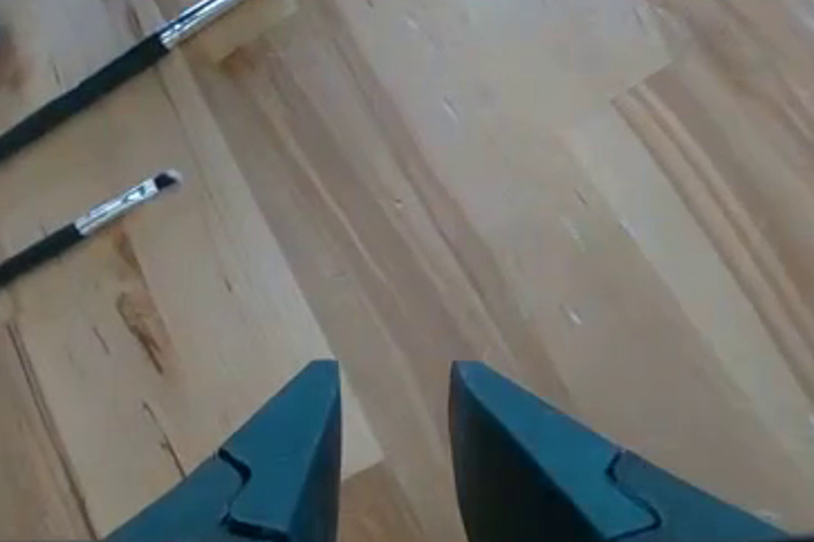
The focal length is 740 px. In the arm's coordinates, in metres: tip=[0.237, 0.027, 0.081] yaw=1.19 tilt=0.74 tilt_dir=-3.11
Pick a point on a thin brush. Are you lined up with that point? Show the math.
Thin brush: at (111, 209)
Going straight down, the gripper lands at: (491, 436)
Offset right in the image ≈ -0.120 m
Offset up in the image ≈ 0.076 m
Image right, in the arm's axes = (cos(yaw), sin(yaw)) = (cos(1.19), sin(1.19)) = (0.372, 0.928)
Image up, in the arm's axes = (-sin(yaw), cos(yaw)) = (-0.928, 0.372)
Move = offset right * image right + offset up * image up = -0.120 * (0.372, 0.928) + 0.076 * (-0.928, 0.372) = (-0.115, -0.083) m
Goal = tip + move = (0.237, 0.027) + (-0.115, -0.083) = (0.122, -0.056) m
Distance to move = sqrt((-0.115)^2 + (-0.083)^2) = 0.142 m
Lined up (within 0.02 m)? 0.142 >= 0.02, so no
